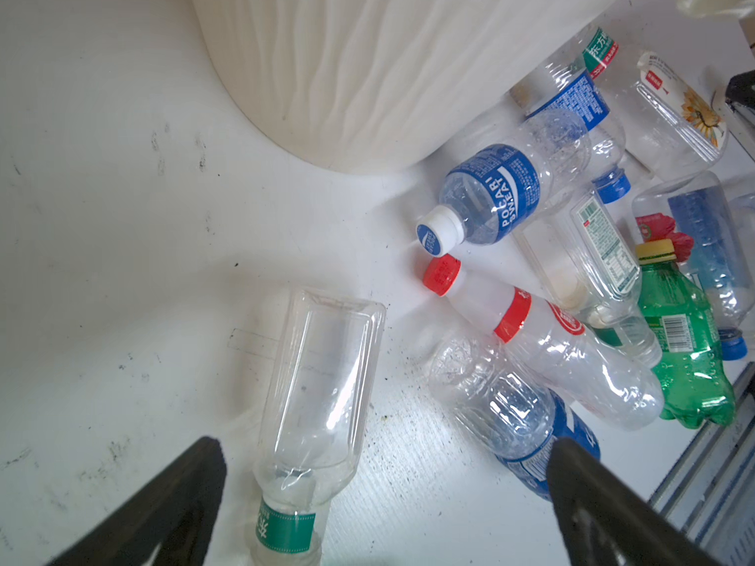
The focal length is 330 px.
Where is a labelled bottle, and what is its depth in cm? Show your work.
Location: (548, 341)
Endpoints: (431, 261), (656, 418)
Apparent span = sqrt((656 - 431)^2 + (418 - 261)^2) = 274 px
Actual span ≈ 20.2 cm
Distance = focal length * actual span / apparent span = 330 * 20.2 / 274 = 24.3 cm
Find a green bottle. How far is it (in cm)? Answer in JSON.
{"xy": [674, 306], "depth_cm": 29.9}
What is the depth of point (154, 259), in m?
0.209
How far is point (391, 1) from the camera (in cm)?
11.1
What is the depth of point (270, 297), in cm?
22.8
